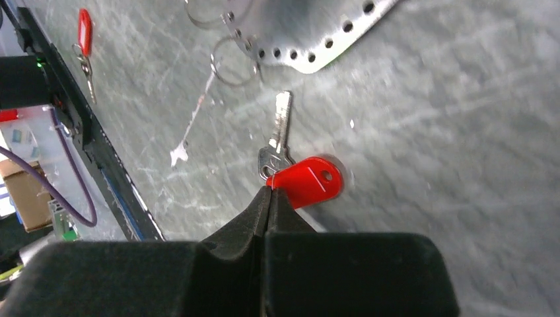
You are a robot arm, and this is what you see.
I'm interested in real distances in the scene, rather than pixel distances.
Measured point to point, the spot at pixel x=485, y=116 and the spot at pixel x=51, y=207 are 89.9 centimetres apart.
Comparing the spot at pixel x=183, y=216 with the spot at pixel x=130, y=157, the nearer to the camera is the spot at pixel x=183, y=216.
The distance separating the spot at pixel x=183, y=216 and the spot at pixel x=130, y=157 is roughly 9.9 centimetres.
